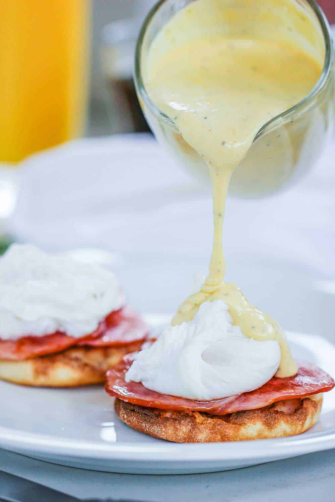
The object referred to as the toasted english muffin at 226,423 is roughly nine centimetres long.
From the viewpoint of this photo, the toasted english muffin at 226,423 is forty-two centimetres away.
